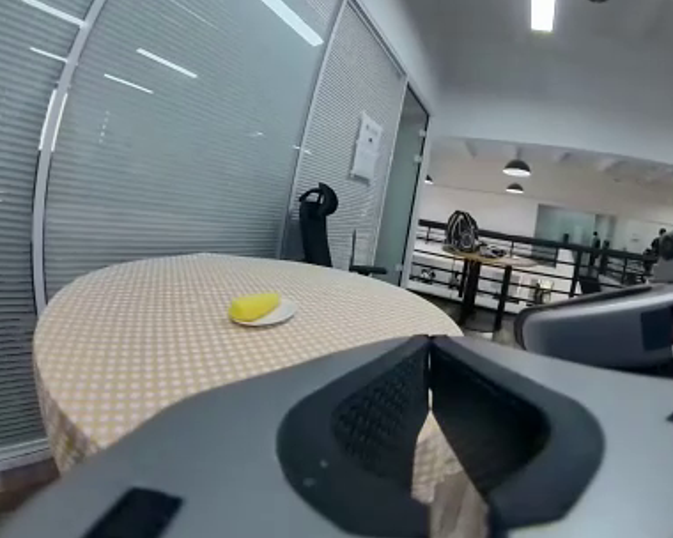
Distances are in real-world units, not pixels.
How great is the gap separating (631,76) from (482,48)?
6.450 ft

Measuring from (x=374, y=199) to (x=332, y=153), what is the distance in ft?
2.349

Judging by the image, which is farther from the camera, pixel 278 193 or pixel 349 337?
pixel 278 193

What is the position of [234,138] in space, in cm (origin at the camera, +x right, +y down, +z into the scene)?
(-46.7, -53.5, 109.9)

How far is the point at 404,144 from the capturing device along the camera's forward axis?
8.629ft

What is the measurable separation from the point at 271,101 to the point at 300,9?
53.3cm

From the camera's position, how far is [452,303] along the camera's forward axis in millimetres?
3056

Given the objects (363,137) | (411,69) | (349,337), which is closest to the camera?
(349,337)

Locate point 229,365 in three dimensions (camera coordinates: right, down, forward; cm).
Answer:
(-17.8, 15.9, 45.6)

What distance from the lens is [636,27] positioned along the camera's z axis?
84.6cm

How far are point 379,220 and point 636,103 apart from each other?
335.8 cm

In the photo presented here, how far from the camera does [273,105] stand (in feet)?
3.861

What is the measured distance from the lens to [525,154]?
11.125ft

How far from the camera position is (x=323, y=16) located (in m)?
1.142

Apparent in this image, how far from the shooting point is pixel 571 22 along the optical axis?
133.7 centimetres

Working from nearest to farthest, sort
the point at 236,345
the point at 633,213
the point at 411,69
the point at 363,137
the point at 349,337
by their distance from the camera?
the point at 236,345 → the point at 349,337 → the point at 363,137 → the point at 411,69 → the point at 633,213

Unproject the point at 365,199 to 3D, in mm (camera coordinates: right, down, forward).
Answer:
(221, -557, 2112)

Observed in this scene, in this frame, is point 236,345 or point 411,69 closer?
point 236,345

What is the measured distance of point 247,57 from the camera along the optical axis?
96.7 cm

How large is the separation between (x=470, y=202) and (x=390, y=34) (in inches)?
129.60

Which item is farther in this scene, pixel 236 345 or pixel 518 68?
pixel 518 68

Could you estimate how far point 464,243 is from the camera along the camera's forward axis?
2316mm

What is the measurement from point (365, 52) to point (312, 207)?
1.253 meters
